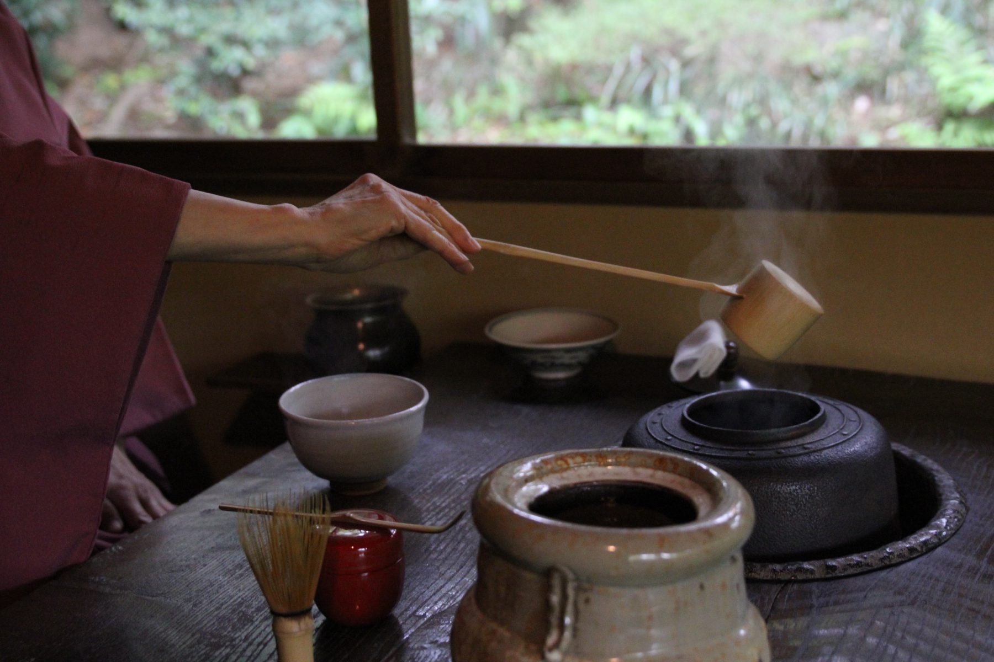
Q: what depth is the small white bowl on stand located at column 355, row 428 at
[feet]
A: 3.5
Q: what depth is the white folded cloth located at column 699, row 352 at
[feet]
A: 4.2
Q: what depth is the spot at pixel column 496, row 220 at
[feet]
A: 5.1
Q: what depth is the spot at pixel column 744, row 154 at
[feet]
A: 4.5
